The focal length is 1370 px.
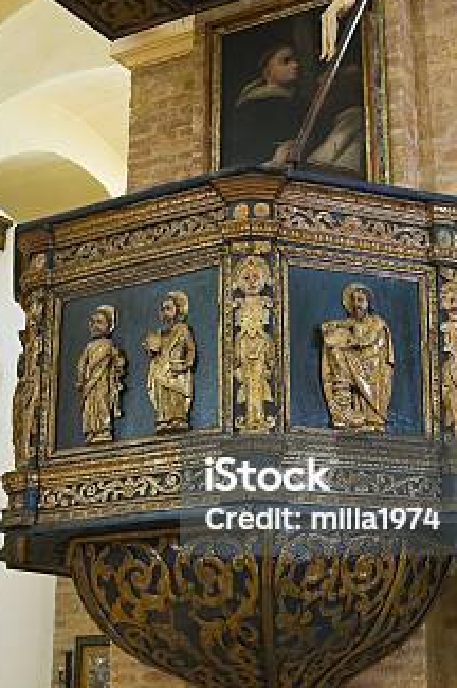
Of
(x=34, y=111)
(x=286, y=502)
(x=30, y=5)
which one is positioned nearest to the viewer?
(x=286, y=502)

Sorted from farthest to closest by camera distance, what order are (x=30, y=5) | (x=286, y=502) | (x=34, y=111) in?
1. (x=34, y=111)
2. (x=30, y=5)
3. (x=286, y=502)

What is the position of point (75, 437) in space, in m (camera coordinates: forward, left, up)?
(4.66, 0.52, -0.31)

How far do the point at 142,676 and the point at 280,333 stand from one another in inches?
75.9

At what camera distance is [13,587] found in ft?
43.6

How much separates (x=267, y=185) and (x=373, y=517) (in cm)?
112

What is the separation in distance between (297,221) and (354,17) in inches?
52.6

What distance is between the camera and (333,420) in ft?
14.3

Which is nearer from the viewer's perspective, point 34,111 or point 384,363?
point 384,363

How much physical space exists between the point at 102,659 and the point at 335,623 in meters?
8.49

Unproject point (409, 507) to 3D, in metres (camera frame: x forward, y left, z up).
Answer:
(4.32, -0.57, -0.51)

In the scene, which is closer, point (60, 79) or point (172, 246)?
point (172, 246)

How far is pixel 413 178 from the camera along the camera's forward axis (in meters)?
5.59

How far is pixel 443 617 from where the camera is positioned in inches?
202

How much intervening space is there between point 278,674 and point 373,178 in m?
2.07

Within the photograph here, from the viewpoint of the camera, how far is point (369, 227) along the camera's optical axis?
459 centimetres

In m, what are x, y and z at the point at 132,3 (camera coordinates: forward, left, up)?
(6.18, 0.44, 1.55)

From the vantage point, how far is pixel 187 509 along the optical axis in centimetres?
422

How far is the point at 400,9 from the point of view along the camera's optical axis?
5.83m

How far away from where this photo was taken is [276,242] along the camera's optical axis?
4447 millimetres

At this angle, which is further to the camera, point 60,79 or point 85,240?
point 60,79

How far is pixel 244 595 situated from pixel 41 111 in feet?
26.8

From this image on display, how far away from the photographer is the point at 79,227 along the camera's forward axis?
486cm
